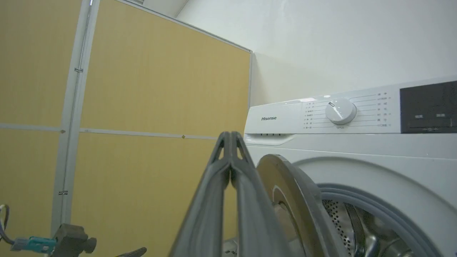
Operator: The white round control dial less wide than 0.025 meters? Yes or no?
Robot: No.
